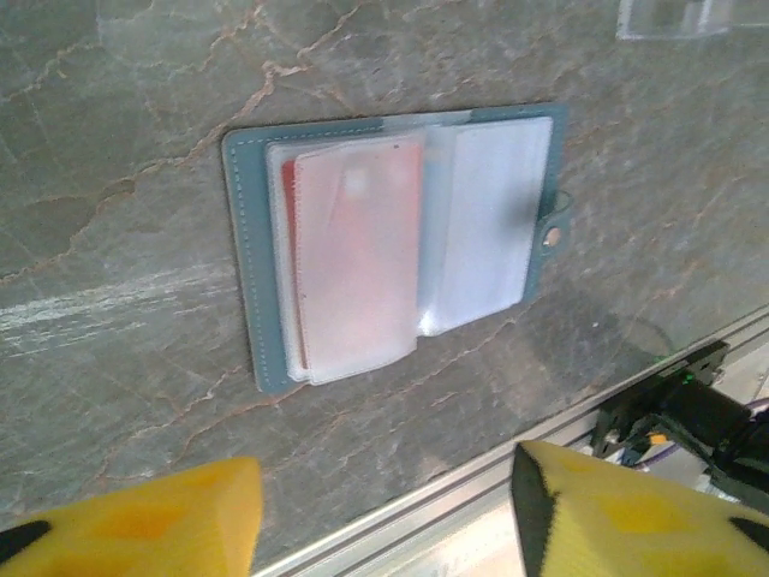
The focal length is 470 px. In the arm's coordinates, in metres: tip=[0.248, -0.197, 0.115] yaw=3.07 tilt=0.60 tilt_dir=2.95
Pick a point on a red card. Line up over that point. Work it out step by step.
Red card: pixel (361, 259)
Spot straight below the gripper: (224, 271)
Error right in the image ≈ 0.046 m
Error up in the image ≈ -0.002 m
Image right, in the arm's axes = (cos(yaw), sin(yaw)) = (cos(3.07), sin(3.07)) = (-0.997, 0.072)
Image up, in the arm's axes = (-sin(yaw), cos(yaw)) = (-0.072, -0.997)
Move = error right × image right + error up × image up = 0.046 × (-0.997, 0.072) + (-0.002) × (-0.072, -0.997) = (-0.046, 0.005) m
Target = tip + move = (0.248, -0.197) + (-0.046, 0.005) = (0.202, -0.192) m
Length of the move = √((-0.046)² + 0.005²) = 0.046 m
Lined up to begin with (within 0.02 m)? 0.046 ≥ 0.02, so no
